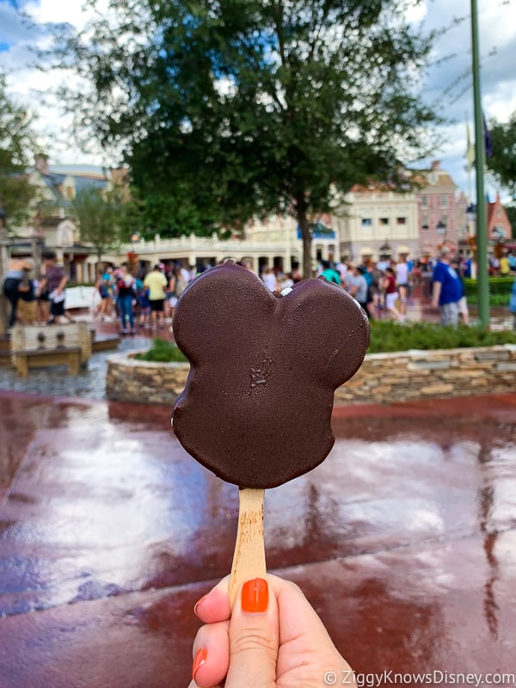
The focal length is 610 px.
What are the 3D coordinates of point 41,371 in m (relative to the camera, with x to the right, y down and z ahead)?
(-3.85, 0.48, 10.78)

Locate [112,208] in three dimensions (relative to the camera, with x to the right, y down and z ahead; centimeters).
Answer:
(-1228, -1141, 5103)

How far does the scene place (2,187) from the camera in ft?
93.1

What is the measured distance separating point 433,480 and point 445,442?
3.62 ft

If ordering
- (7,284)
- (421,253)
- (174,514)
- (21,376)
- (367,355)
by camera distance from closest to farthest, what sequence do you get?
1. (174,514)
2. (367,355)
3. (21,376)
4. (7,284)
5. (421,253)

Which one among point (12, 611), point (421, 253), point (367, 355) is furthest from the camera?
point (421, 253)

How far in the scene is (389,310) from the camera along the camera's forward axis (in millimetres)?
18500

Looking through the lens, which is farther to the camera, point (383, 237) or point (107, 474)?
point (383, 237)

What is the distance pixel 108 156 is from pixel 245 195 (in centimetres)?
246

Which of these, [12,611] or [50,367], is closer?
[12,611]

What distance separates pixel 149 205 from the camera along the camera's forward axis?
1192 centimetres

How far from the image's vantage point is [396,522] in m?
3.99

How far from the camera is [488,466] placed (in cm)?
504

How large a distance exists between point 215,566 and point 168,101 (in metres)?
7.34

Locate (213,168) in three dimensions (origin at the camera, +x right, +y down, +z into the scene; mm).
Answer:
(-711, -2822, 9719)

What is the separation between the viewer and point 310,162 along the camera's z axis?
922 centimetres

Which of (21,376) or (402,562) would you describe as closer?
(402,562)

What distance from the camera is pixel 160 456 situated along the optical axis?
5.56m

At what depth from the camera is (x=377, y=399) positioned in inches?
298

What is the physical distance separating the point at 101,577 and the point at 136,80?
797cm

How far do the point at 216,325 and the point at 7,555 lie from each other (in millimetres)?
2932

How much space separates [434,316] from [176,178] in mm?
9807

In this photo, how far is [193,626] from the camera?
2896mm
